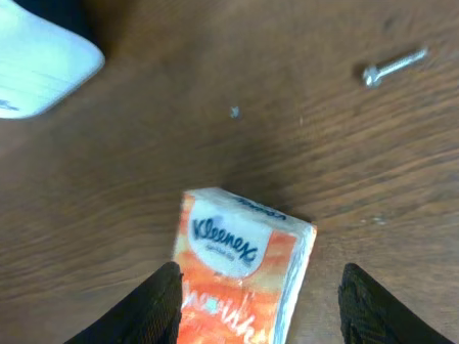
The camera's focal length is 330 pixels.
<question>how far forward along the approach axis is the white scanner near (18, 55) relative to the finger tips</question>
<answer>88 millimetres</answer>
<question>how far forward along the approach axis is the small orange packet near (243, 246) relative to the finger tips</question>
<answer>25 millimetres</answer>
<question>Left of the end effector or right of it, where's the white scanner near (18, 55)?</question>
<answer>left</answer>
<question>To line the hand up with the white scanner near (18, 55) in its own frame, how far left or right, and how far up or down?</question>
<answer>113 millimetres to the left, 51 millimetres up</answer>
